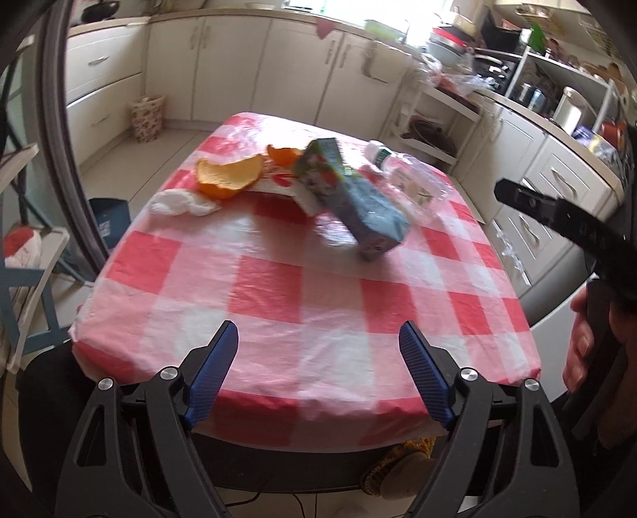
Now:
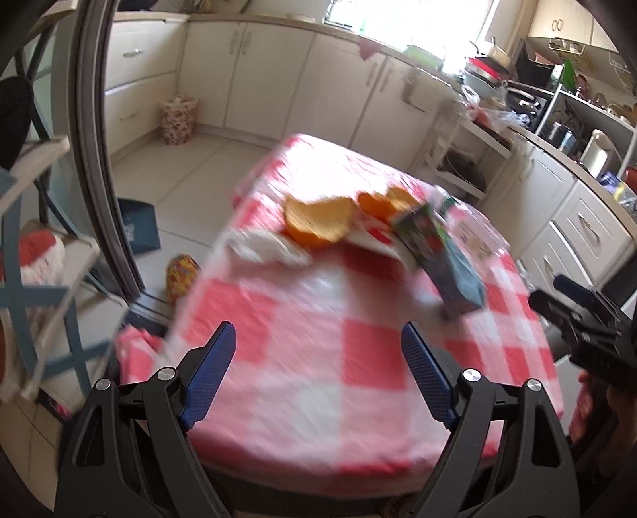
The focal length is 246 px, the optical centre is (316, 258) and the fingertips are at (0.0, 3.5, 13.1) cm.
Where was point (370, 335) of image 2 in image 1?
[268, 270]
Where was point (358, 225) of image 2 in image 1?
[266, 176]
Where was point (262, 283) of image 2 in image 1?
[173, 231]
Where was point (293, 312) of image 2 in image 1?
[194, 251]
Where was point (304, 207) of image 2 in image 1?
[220, 168]
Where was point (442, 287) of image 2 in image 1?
[350, 223]
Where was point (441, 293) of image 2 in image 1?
[351, 230]
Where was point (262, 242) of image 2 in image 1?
[174, 198]
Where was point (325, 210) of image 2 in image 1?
[239, 167]
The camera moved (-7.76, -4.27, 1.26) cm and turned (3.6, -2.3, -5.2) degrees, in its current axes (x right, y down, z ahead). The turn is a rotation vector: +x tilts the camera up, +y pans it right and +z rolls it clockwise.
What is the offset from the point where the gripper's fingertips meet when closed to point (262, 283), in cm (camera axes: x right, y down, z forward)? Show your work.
Same point in image 1: (173, 231)
Lens distortion: too large to triangulate
Estimated depth ~ 18.8 cm
Right of the camera = (x - centre x) * depth / focal length = (262 - 316) * 18.8 / 246 = -4.1 cm
Down from the camera = (y - centre y) * depth / focal length = (283 - 258) * 18.8 / 246 = 1.9 cm
From the fingertips = (right, down, depth) - fingertips = (-4.1, 1.9, 18.8) - (0.0, 3.5, 13.1) = (-4.1, -1.6, 5.7) cm
Between the fingers? no
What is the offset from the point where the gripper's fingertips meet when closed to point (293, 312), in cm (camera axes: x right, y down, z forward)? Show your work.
Same point in image 1: (194, 251)
Lens distortion: too large to triangulate
Estimated depth ~ 18.0 cm
Right of the camera = (x - centre x) * depth / focal length = (293 - 316) * 18.0 / 246 = -1.7 cm
Down from the camera = (y - centre y) * depth / focal length = (312 - 258) * 18.0 / 246 = 4.0 cm
From the fingertips = (right, down, depth) - fingertips = (-1.7, 4.0, 18.0) - (0.0, 3.5, 13.1) = (-1.7, 0.5, 4.9) cm
Between the fingers? no
